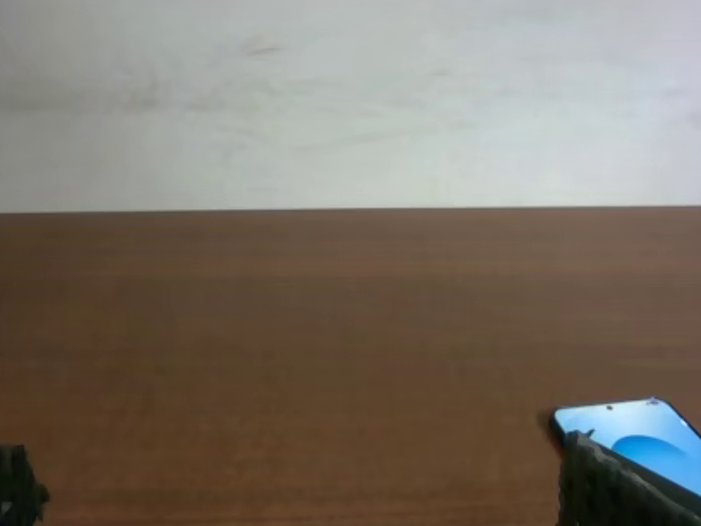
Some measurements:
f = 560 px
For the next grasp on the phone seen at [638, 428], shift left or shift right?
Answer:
right
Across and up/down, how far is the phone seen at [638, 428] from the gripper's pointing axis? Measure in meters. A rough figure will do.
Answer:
right 0.20 / down 0.15
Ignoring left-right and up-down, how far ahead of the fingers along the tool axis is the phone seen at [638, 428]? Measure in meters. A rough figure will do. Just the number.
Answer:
0.18
